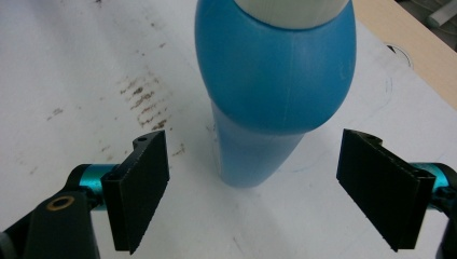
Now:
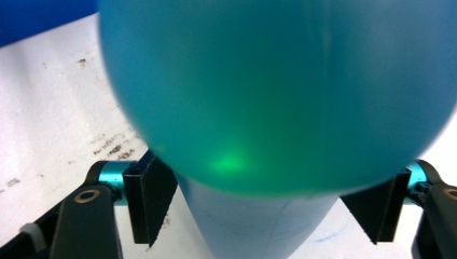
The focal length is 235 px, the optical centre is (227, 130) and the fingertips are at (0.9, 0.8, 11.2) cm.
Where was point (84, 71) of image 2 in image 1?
[102, 13]
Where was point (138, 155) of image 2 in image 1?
[157, 97]
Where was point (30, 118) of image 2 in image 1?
[60, 56]
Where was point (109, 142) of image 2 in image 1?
[132, 84]
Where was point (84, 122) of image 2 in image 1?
[109, 64]
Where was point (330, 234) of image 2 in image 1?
[303, 167]
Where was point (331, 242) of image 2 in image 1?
[303, 173]
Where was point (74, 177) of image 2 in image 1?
[106, 111]
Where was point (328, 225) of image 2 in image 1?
[302, 161]
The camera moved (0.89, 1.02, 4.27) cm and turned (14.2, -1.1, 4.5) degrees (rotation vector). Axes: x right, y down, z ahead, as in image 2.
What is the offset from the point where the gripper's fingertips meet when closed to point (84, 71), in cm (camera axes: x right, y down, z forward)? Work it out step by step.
Same point in image 1: (102, 13)
Lens distortion: small
With the camera's turn undone = (102, 13) rotated by (-14.2, 1.1, -4.5) degrees = (111, 88)
Parallax in x = 111 - 84 = 27 px
Pixels from centre = 111 - 227 = -116 px
Depth = (focal length · move right - pixels from centre · move ahead) / parallax = (235 · 0.89 - (-116) · 4.27) / 27 = (209.15 - (-495.32)) / 27 = 704.47 / 27 = 26.1 cm
Right of the camera ≈ -16.1 cm
Down from the camera ≈ -6.5 cm
Offset = (right, down, depth) - fingertips = (-16.1, -6.5, 26.1) - (0.9, 0.8, 11.2) = (-17.0, -7.3, 14.9) cm
If I closed now, would that point be between the fingertips? no
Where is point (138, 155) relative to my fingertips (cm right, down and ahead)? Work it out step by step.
Same point in image 1: (157, 97)
Lens distortion: small
With the camera's turn undone = (157, 97) rotated by (-14.2, 1.1, -4.5) degrees = (162, 161)
Parallax in x = 162 - 138 = 24 px
Pixels from centre = 162 - 227 = -65 px
Depth = (focal length · move right - pixels from centre · move ahead) / parallax = (235 · 0.89 - (-65) · 4.27) / 24 = (209.15 - (-277.55)) / 24 = 486.7 / 24 = 20.3 cm
Right of the camera = (x - centre x) · depth / focal length = (138 - 227) · 20.3 / 235 = -7.7 cm
Down from the camera = (y - centre y) · depth / focal length = (155 - 130) · 20.3 / 235 = 2.2 cm
Offset = (right, down, depth) - fingertips = (-7.7, 2.2, 20.3) - (0.9, 0.8, 11.2) = (-8.6, 1.4, 9.1) cm
If I closed now, would that point be between the fingertips? no
